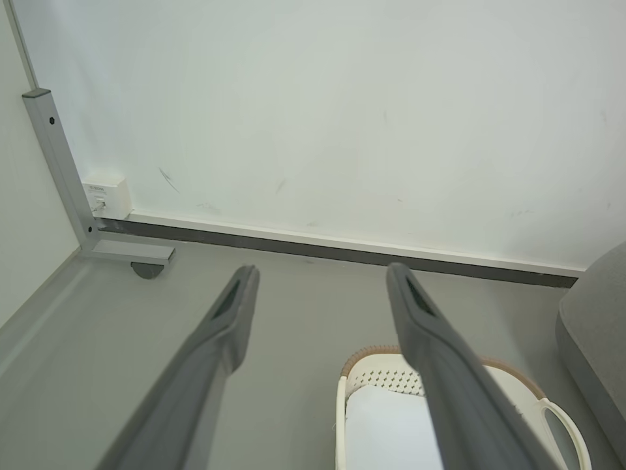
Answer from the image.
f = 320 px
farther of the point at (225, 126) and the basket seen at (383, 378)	The point at (225, 126)
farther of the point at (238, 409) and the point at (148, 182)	The point at (148, 182)
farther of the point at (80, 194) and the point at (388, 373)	The point at (80, 194)
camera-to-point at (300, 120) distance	0.66 m
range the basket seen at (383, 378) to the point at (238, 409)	0.24 m
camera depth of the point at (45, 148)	0.54 m
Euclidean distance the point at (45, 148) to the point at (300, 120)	0.46 m
